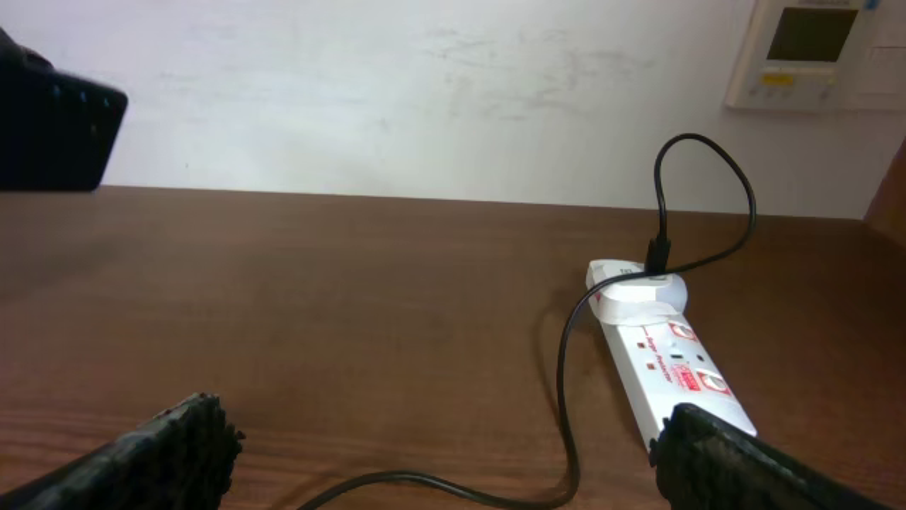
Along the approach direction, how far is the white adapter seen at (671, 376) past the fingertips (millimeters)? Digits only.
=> 178
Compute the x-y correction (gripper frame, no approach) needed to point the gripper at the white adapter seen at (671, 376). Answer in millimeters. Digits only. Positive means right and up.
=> [151, -134]
